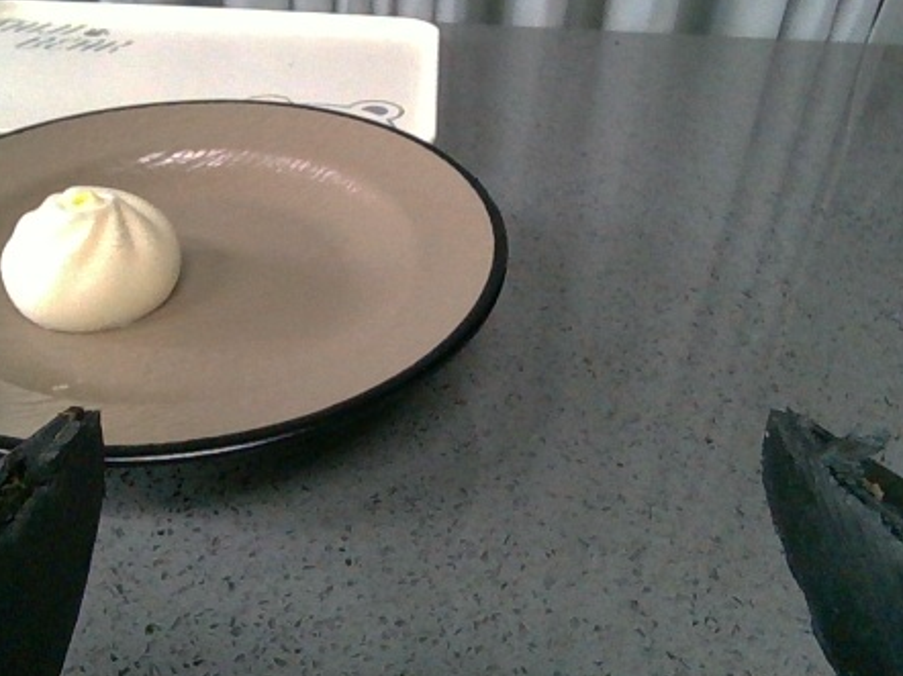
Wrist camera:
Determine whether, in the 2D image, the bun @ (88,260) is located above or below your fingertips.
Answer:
In the 2D image, the bun @ (88,260) is above the fingertips.
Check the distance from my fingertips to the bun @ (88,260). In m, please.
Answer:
My estimate: 0.178 m.
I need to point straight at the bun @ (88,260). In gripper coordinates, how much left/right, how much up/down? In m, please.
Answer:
Move 0.090 m left and 0.059 m down.
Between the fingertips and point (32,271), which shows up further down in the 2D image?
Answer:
The fingertips are further down in the 2D image.
